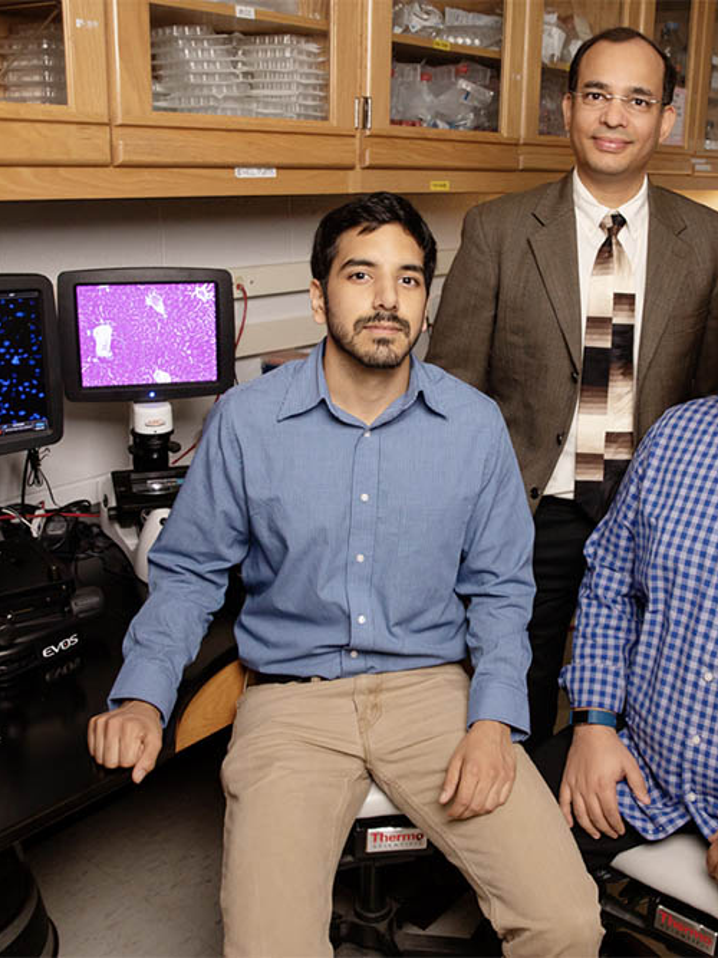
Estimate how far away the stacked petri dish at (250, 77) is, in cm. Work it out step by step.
Opposite edges: (151, 66), (328, 76)
Actual size ≈ 33.4 cm
Size in the image = √((328 - 151)² + (76 - 66)²) = 177 px
Focal length ≈ 1000 px
Distance from the camera = focal length × actual size / size in the image = 1000 × 33.4 / 177 = 188.7 cm
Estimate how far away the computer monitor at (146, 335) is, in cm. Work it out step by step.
Opposite edges: (59, 332), (236, 332)
Actual size ≈ 35.0 cm
Size in the image = 236 - 59 = 177 px
Distance from the camera = focal length × actual size / size in the image = 1000 × 35.0 / 177 = 197.7 cm
